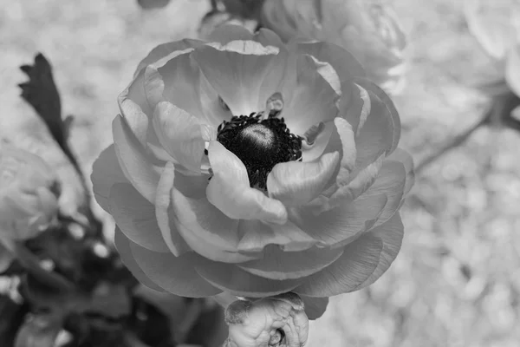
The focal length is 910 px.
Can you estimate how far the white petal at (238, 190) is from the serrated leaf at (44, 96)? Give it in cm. 8.8 centimeters
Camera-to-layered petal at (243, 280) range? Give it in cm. 20.8 centimeters
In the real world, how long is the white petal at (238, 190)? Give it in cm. 2.3 centimeters
